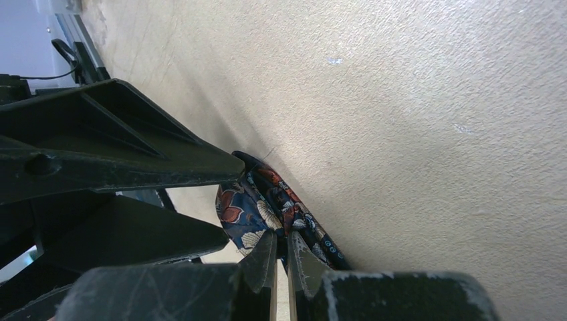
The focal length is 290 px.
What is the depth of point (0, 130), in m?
0.102
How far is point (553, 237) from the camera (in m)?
0.080
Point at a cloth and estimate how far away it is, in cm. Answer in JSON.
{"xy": [261, 205], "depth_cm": 14.4}
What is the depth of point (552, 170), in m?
0.077
